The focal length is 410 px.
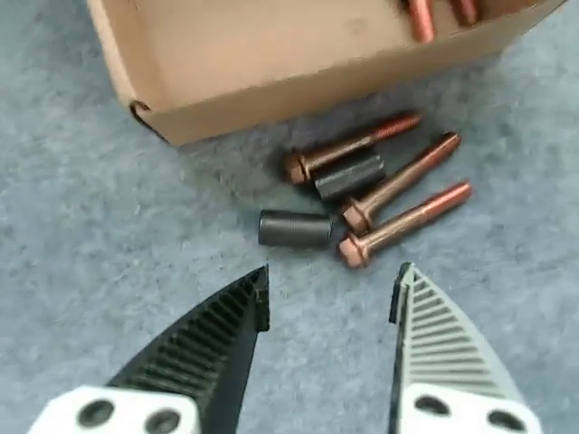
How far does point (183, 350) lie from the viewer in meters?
0.090

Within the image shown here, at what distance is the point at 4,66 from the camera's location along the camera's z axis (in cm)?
21.5

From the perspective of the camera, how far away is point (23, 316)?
0.683 ft

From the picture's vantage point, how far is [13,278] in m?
0.209

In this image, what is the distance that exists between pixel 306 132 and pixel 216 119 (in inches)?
2.14

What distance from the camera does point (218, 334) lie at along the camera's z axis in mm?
97

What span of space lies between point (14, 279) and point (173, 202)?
8.9 cm

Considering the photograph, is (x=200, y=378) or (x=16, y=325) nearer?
(x=200, y=378)

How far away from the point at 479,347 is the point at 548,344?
0.160 metres

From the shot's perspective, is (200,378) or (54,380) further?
(54,380)

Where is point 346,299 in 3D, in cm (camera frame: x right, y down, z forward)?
(3.0, 4.4, 21.5)

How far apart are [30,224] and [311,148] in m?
0.150

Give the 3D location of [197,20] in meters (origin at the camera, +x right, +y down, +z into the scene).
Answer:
(-0.047, -0.100, 0.209)

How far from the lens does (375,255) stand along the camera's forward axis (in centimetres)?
21.6

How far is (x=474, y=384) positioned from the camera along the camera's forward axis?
81mm

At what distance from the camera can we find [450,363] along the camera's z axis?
0.285ft

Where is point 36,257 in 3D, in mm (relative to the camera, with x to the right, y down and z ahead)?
(-129, 21, 209)

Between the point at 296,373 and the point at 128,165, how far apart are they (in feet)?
0.456

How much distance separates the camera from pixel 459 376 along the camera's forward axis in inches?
3.29

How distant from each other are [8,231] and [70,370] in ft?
0.254
